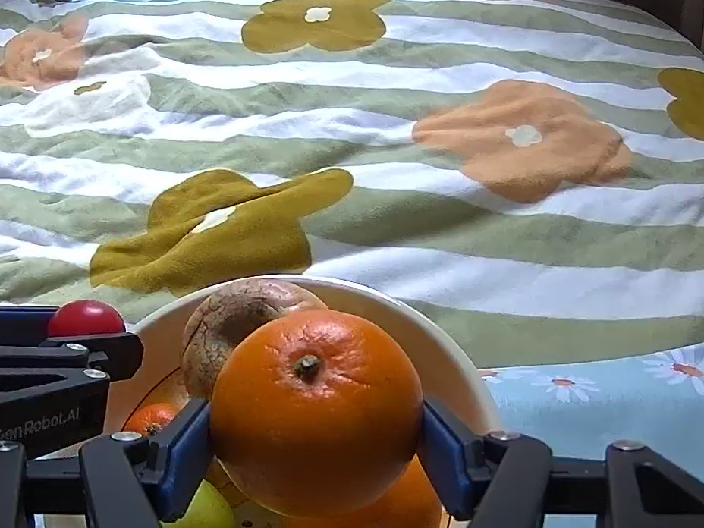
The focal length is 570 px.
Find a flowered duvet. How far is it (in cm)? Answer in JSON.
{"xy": [541, 170], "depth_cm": 62.9}
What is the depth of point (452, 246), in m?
0.575
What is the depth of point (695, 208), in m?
0.554
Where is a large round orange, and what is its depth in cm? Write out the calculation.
Location: (318, 396)
Edge pixels: (210, 413), (420, 413)
Apparent size = 420 - 210 = 210 px
Real size ≈ 4.7 cm
Depth = focal length × real size / apparent size = 570 × 4.7 / 210 = 12.8 cm
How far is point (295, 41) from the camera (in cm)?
89.9
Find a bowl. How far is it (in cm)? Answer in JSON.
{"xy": [448, 375], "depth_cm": 24.3}
